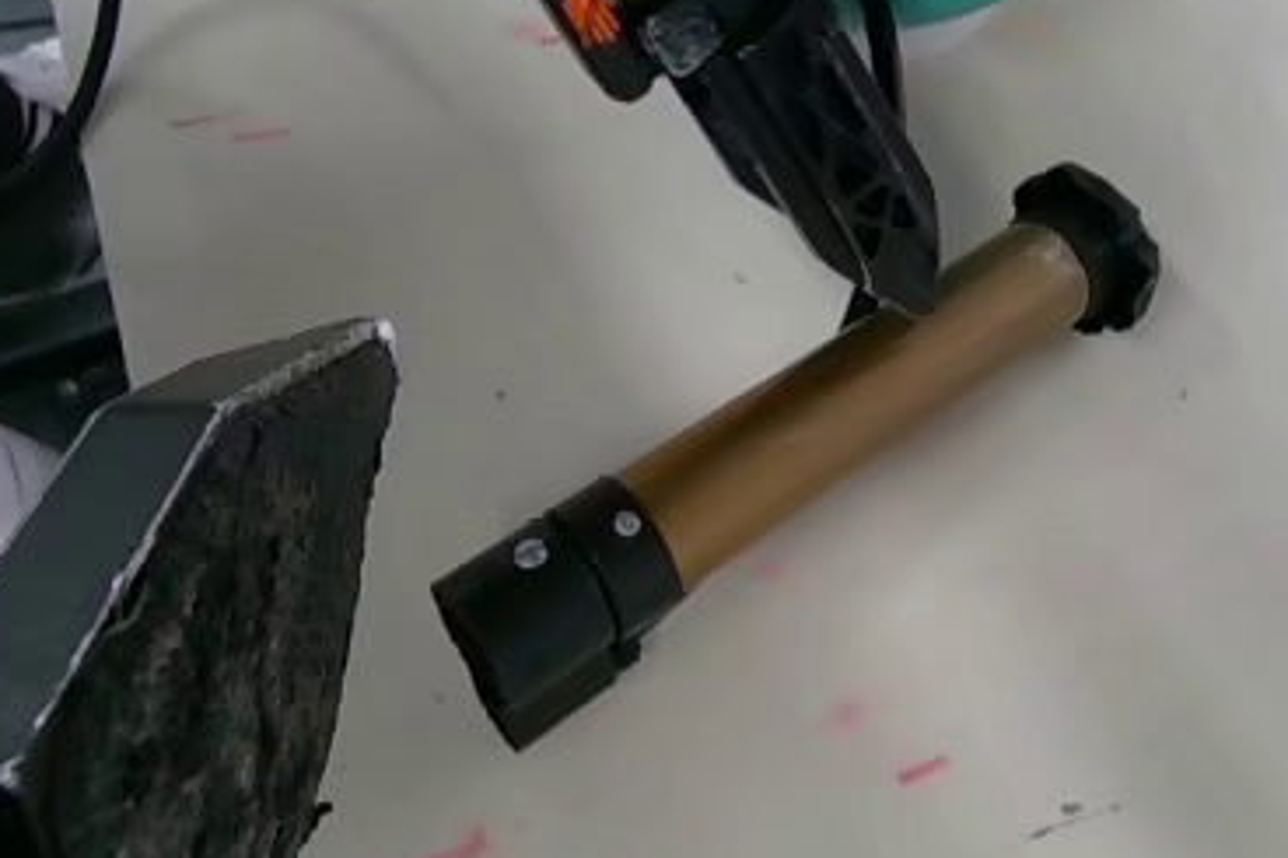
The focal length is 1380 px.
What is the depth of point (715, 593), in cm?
30.2
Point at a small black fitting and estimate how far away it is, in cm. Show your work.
Position in the image: (1062, 197)
Edges: (1052, 168), (1136, 321)
Size in the image = sqrt((1136 - 1052)^2 + (321 - 168)^2) = 175 px
True size ≈ 4.1 cm
Depth = focal length * true size / size in the image = 1380 * 4.1 / 175 = 32.3 cm
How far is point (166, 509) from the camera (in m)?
0.066
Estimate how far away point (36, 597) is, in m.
0.062
